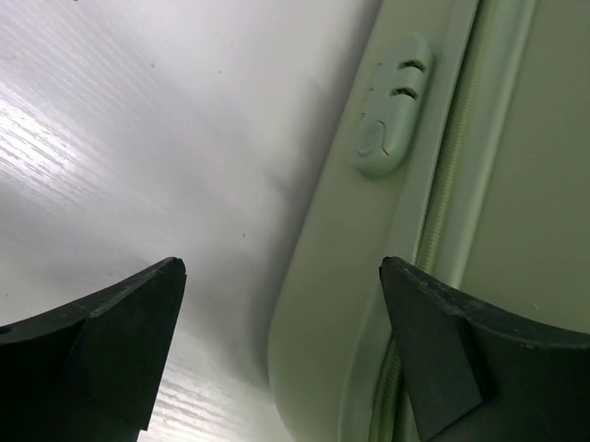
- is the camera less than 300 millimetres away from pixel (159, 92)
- Yes
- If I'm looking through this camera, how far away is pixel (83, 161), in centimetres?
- 16.7 centimetres
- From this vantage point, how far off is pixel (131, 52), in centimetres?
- 17.6 centimetres
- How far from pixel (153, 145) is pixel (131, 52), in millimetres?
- 45 millimetres
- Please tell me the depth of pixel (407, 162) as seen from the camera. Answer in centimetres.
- 17.0 centimetres
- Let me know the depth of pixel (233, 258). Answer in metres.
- 0.222 metres
